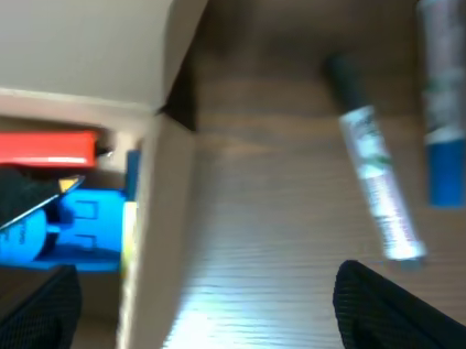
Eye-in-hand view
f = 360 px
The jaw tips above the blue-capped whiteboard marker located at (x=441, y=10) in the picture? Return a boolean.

False

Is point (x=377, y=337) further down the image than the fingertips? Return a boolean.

True

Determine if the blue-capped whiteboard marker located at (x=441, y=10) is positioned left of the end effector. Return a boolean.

False

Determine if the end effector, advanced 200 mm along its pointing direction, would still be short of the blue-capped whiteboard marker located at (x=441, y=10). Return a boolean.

False

